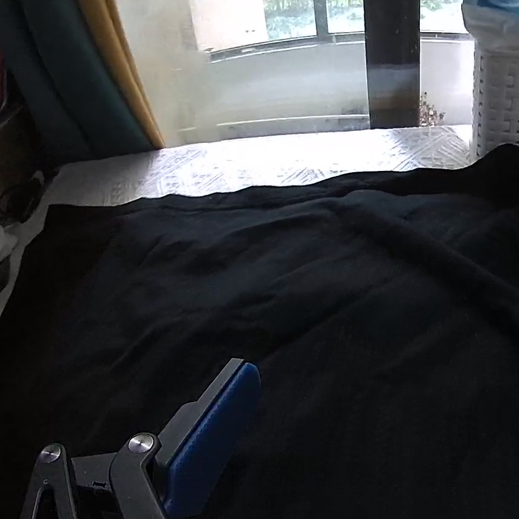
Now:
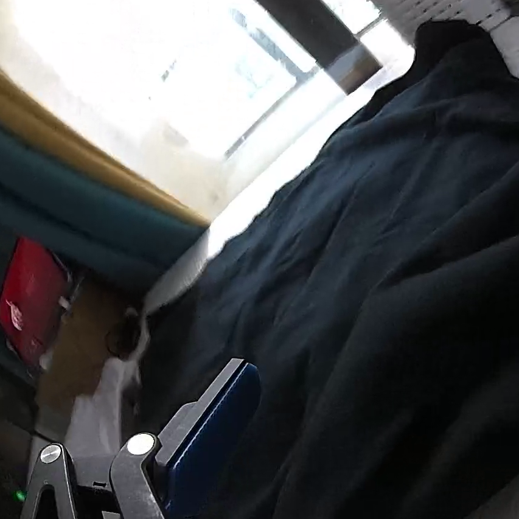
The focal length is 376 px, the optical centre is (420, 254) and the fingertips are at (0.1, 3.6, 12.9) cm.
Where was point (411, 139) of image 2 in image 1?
[444, 292]
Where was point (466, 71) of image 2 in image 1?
out of view
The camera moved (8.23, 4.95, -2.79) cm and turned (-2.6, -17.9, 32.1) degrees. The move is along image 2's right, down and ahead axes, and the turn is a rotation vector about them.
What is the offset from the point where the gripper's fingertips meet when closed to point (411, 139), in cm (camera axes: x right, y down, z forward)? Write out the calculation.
Same point in image 1: (444, 292)
Lens distortion: small
Without the rotation = (444, 292) rotated by (2.6, 17.9, -32.1) degrees = (575, 224)
Parallax in x = 575 − 411 = 164 px
Pixels from centre = 575 − 420 = 155 px
Depth = (focal length × move right − pixels from centre × move ahead) / parallax = (376 × 8.23 − 155 × (-2.79)) / 164 = (3094.48 − (-432.45)) / 164 = 3526.93 / 164 = 21.5 cm
Right of the camera ≈ -0.5 cm
Down from the camera ≈ -6.8 cm
From the fingertips = (right, down, depth) − fingertips = (-0.5, -6.8, 21.5) − (0.1, 3.6, 12.9) = (-0.6, -10.4, 8.6) cm
Would the fingertips close on that exact spot? no
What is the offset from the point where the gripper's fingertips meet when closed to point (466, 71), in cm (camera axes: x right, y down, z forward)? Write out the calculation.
Same point in image 1: out of view, so can't triangulate
Depth ≈ 20.6 cm
Right of the camera ≈ 2.8 cm
Down from the camera ≈ -11.1 cm
From the fingertips = (right, down, depth) − fingertips = (2.8, -11.1, 20.6) − (0.1, 3.6, 12.9) = (2.7, -14.7, 7.7) cm
Would the fingertips close on that exact spot? no
